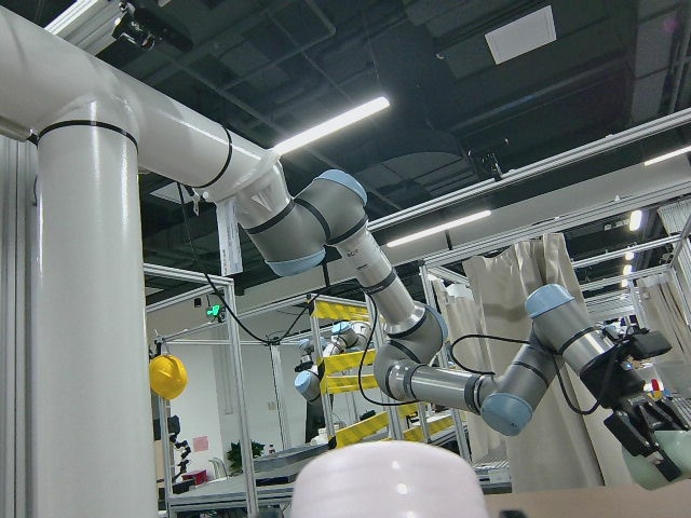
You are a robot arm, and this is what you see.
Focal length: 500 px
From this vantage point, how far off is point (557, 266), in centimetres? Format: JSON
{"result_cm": 197.4}

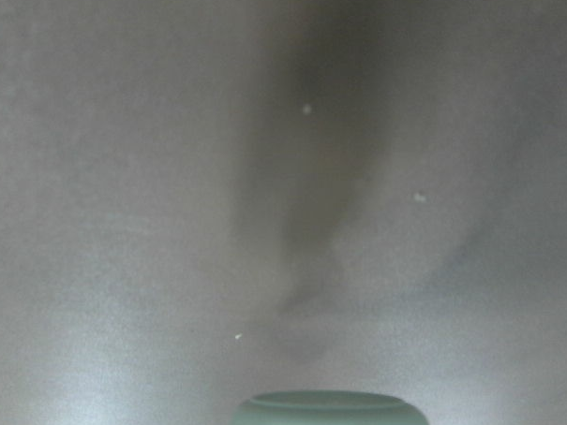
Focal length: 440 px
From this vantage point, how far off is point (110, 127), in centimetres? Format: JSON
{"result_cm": 7.7}

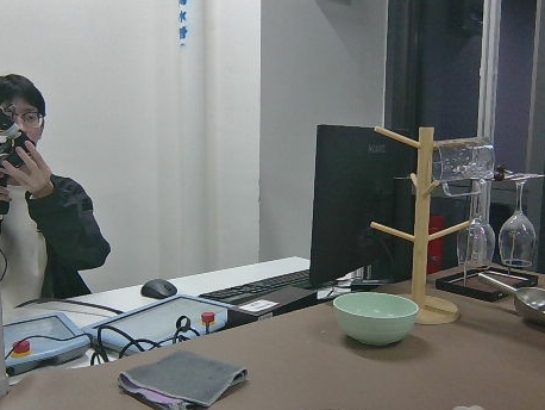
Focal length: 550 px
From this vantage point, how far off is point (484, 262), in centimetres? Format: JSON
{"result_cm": 124.6}

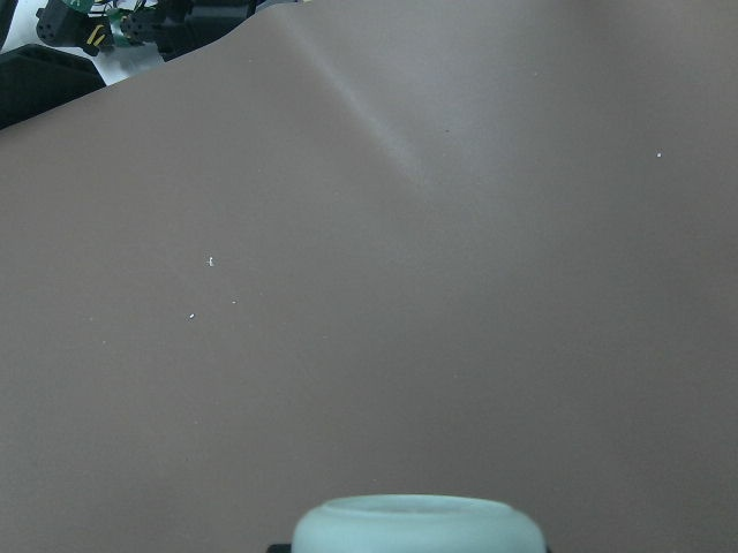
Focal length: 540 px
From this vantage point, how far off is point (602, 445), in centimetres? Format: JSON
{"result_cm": 31.5}

